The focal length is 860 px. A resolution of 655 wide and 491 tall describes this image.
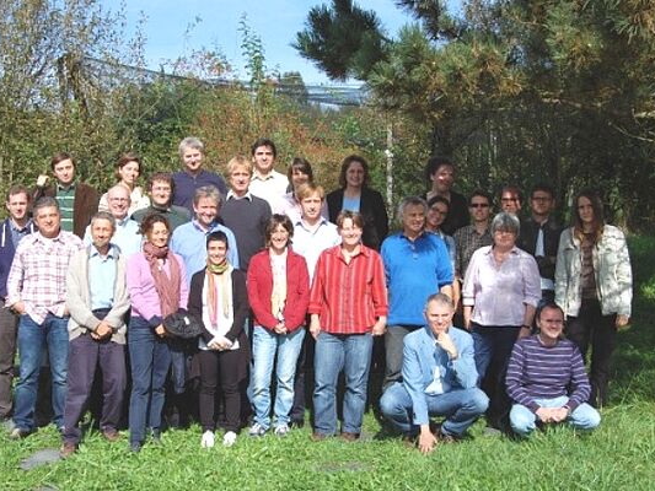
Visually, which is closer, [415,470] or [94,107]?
[415,470]

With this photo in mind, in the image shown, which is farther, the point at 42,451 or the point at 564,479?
the point at 42,451

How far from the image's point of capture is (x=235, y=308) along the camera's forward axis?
5.35m

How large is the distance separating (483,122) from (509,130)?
2148 mm

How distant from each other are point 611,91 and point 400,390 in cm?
229

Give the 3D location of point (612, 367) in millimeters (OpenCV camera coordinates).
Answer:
(2313, 992, 6975)

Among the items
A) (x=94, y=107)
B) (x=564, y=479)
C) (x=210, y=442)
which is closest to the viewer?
(x=564, y=479)

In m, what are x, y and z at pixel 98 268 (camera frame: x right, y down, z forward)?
(-1.40, 0.14, 5.24)

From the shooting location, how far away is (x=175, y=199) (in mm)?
6080

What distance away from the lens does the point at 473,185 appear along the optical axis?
38.3ft

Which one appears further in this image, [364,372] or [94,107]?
[94,107]

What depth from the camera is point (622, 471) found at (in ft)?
14.5

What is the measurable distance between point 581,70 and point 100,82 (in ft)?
24.4

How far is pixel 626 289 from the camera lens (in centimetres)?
546

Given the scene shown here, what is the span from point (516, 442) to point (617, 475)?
84cm

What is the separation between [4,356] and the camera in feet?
18.7

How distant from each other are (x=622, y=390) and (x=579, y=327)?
961 millimetres

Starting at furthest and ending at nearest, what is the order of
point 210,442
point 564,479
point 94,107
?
point 94,107 → point 210,442 → point 564,479

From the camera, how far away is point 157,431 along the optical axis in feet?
17.4

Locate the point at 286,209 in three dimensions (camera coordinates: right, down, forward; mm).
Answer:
(-280, -250, 5908)

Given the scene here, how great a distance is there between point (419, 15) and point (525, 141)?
5.24 m

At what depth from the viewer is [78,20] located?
1060 centimetres

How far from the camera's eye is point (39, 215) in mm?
5339
